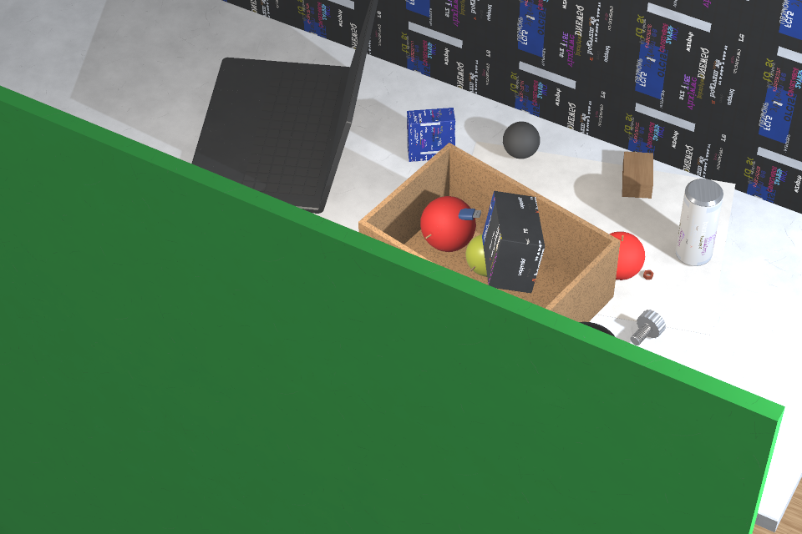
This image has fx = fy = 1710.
Q: What's the straight distance from the box at pixel (429, 132) over to the laptop at pixel (282, 123)?
A: 0.24 m
Q: Let me know the depth of the laptop at pixel (282, 123).
A: Estimated at 2.64 m.
Q: how far away is the spot at pixel (565, 526) from the camera in this shot
A: 1.97 m or so.
Q: Is the box at pixel (429, 132) nearer than 1 m to the camera or not? (yes/no)
A: No
Q: Tell me the distance between the camera and the spot at pixel (493, 273).
A: Around 2.29 m.
